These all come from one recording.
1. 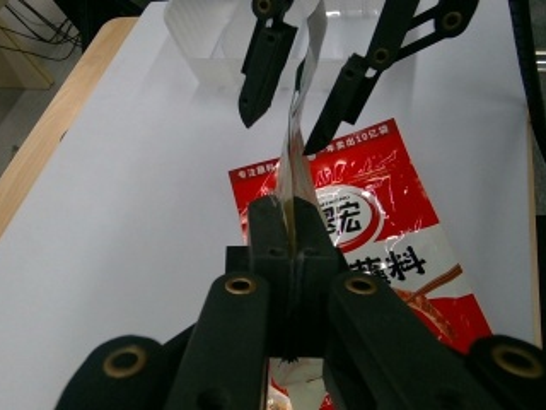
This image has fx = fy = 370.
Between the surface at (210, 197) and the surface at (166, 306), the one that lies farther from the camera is the surface at (210, 197).
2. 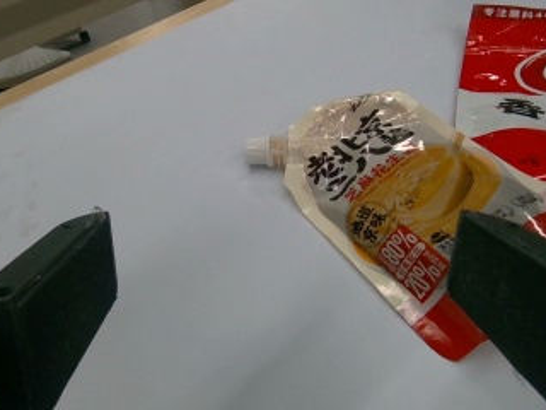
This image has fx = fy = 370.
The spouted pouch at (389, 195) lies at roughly 192 mm from the camera.
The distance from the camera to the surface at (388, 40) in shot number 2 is 337 mm.
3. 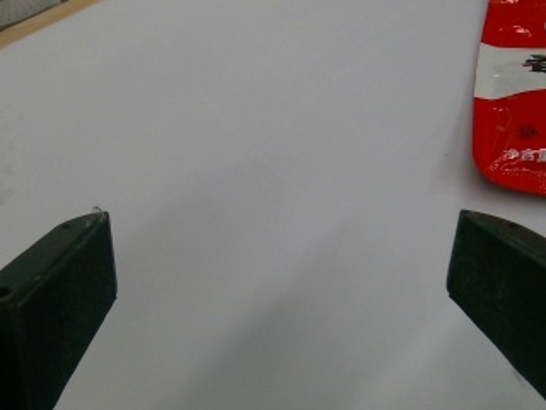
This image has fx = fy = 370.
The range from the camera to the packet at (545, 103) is 190 mm.
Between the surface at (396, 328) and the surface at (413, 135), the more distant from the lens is the surface at (413, 135).
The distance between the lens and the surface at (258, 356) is 148 mm.
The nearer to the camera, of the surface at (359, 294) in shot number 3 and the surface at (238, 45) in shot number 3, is the surface at (359, 294) in shot number 3.
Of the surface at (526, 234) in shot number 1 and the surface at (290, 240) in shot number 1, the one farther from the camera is the surface at (526, 234) in shot number 1.
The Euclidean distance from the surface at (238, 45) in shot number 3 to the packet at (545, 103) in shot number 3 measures 193 mm.
